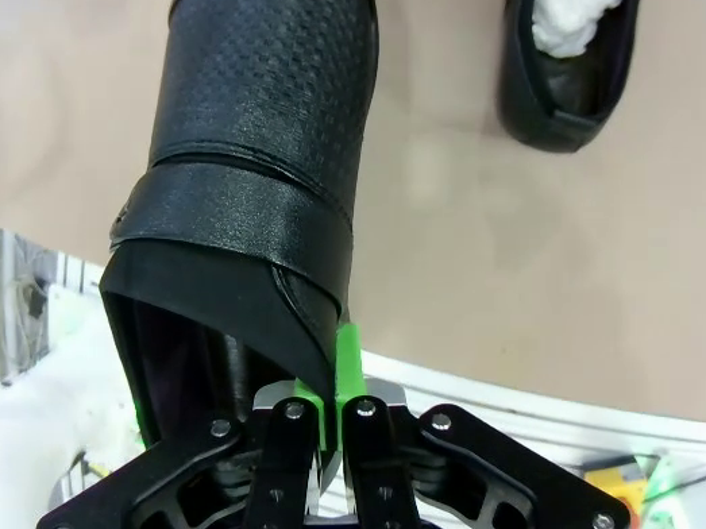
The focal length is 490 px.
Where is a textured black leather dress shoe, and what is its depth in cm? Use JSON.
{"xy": [223, 286], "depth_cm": 11.1}
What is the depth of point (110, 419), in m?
0.47
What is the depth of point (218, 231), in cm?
11.2
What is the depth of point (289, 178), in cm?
12.2
